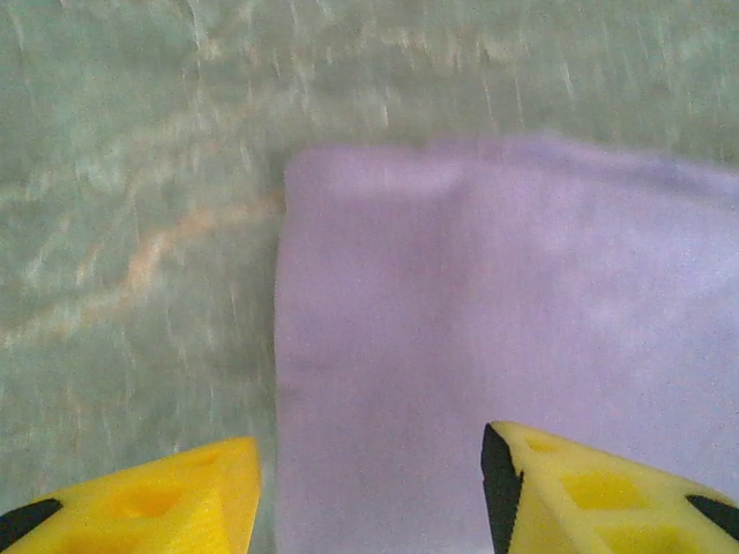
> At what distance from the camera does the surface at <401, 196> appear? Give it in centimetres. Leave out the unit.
14.1
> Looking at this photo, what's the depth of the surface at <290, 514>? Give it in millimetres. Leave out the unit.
160
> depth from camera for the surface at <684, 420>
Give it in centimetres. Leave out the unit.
17.1
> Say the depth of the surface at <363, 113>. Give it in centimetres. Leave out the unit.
13.4
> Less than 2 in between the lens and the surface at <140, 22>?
No
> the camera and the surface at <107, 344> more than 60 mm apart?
Yes
